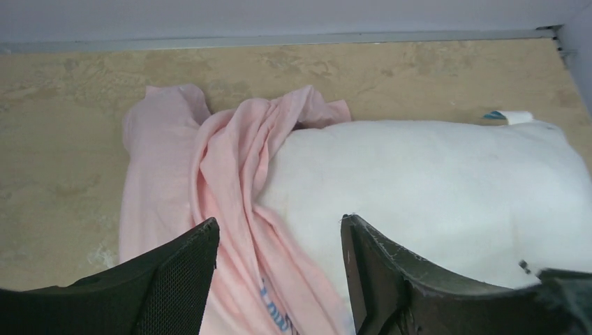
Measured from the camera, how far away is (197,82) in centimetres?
51.0

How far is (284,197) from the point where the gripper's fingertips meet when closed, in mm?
140

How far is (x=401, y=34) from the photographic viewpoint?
602 millimetres

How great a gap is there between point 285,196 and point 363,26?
17.70 inches

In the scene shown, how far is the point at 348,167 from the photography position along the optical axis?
1.002 feet

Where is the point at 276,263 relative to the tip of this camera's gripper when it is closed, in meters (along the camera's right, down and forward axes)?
(-0.012, 0.053, 0.101)

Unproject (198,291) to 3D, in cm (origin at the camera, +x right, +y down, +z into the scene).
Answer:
(-3.9, 4.6, 11.4)

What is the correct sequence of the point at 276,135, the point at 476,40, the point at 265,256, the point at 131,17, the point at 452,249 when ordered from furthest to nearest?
the point at 476,40 > the point at 131,17 > the point at 276,135 > the point at 452,249 > the point at 265,256

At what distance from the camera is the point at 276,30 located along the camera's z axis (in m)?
0.561

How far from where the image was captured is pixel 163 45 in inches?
20.66

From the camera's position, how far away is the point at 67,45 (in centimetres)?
50.1

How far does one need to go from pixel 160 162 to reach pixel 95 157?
21.4 cm

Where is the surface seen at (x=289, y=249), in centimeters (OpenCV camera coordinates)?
(-1.0, 6.8, 25.7)

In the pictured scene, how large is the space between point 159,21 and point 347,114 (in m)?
0.358

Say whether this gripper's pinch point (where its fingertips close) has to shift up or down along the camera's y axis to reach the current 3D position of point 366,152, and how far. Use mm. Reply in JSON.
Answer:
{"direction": "up", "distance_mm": 43}

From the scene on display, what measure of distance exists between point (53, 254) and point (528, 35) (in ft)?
3.188

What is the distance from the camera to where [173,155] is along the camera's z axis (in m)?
0.316

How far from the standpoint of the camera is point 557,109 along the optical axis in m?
0.593

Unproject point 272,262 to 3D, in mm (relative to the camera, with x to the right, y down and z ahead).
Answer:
(-23, 76, 249)

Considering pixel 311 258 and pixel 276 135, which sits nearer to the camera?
pixel 311 258

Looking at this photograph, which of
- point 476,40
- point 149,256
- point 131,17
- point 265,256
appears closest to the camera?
point 149,256

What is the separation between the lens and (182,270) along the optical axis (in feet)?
0.317

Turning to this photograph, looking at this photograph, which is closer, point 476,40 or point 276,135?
point 276,135

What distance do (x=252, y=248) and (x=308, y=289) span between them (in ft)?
0.195

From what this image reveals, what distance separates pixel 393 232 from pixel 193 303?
0.702 ft

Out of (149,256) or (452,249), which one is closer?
(149,256)

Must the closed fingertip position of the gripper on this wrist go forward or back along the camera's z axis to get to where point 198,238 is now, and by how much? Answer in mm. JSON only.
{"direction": "back", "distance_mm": 35}
